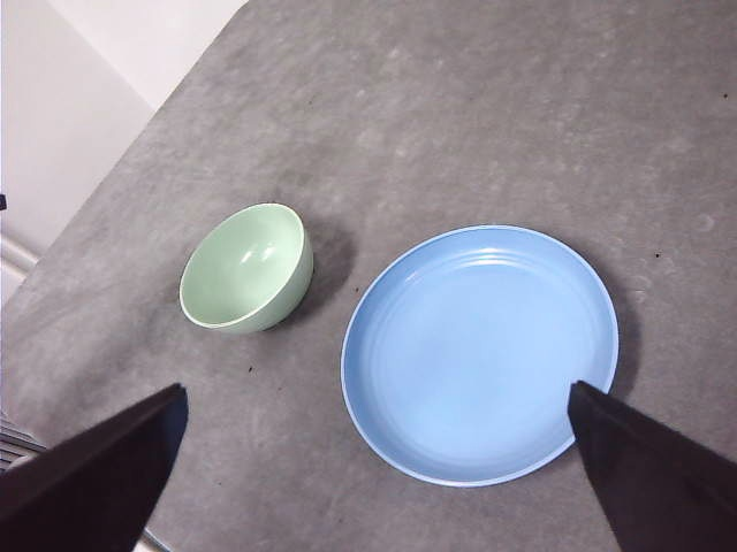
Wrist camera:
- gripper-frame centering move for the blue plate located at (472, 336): 71mm right / 112mm down
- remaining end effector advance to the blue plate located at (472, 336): 242mm
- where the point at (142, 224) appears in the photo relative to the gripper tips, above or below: above
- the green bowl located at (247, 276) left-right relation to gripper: left
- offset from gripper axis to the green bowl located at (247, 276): 138mm left / 128mm down
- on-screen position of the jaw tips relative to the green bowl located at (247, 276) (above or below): below
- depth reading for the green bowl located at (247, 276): 546mm
